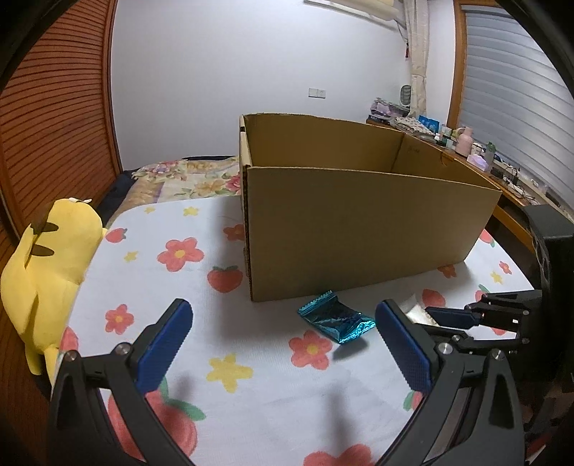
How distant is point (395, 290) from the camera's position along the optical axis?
204 millimetres

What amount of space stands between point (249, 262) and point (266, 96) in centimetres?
194.0

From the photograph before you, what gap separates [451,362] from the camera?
52mm

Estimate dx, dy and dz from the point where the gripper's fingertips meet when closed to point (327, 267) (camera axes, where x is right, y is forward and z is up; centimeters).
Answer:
(3.3, 4.2, 1.1)

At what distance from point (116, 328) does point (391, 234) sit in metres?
0.251

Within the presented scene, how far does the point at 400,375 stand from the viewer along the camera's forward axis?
0.437 feet

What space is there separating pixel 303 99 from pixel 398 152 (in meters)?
1.749

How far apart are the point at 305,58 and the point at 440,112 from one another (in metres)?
1.312

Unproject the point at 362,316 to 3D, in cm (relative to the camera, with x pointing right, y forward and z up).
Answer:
(5.9, 15.3, -6.0)

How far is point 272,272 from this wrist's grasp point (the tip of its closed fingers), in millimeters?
36

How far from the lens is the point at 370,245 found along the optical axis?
6.49 inches

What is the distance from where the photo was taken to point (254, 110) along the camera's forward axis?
5.554 ft

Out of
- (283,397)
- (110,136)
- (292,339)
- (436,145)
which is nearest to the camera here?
(283,397)

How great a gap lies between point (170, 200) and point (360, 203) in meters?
0.844

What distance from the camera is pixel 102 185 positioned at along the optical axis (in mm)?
697

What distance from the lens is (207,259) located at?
0.731 feet

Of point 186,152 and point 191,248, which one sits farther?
point 186,152

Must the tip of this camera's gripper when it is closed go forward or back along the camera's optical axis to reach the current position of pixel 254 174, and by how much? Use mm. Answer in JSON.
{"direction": "back", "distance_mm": 20}

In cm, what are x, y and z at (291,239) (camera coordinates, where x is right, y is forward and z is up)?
(0.4, 14.5, -0.2)

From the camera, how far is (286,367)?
142 millimetres

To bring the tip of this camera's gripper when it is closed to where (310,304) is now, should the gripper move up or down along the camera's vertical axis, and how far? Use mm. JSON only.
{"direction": "down", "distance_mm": 23}

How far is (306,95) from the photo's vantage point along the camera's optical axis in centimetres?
170.1

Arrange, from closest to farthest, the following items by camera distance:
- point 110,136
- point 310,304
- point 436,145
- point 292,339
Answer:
1. point 292,339
2. point 310,304
3. point 110,136
4. point 436,145

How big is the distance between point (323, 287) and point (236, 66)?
6.395ft

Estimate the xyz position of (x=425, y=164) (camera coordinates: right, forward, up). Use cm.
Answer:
(23.5, 30.1, 12.3)

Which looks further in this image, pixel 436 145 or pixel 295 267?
pixel 436 145

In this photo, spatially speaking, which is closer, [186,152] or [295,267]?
[295,267]
